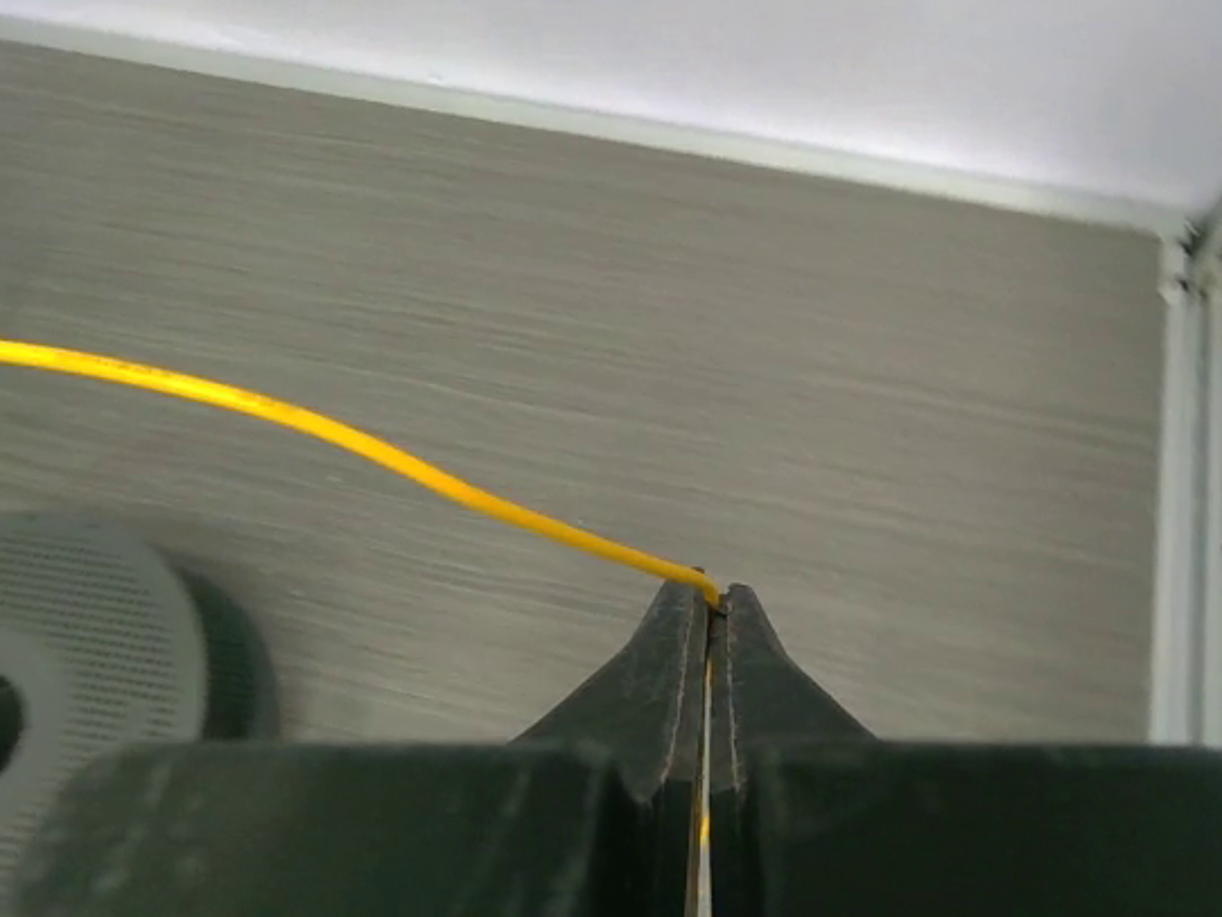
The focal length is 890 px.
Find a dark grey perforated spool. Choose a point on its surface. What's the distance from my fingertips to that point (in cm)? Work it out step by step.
Where the fingertips would meet: at (709, 598), depth ~ 14.9 cm
Dark grey perforated spool: at (102, 644), depth ~ 36.4 cm
Ahead = object depth - fingertip depth = 36.4 - 14.9 = 21.5 cm
Right of the fingertips ~ -25.7 cm
Down from the fingertips ~ 4.6 cm
Straight-line distance = sqrt(ahead**2 + right**2 + down**2) = sqrt(21.5**2 + (-25.7)**2 + 4.6**2) = 33.8 cm
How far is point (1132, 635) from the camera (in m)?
0.430
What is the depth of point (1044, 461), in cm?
47.0
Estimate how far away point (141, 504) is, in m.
0.464
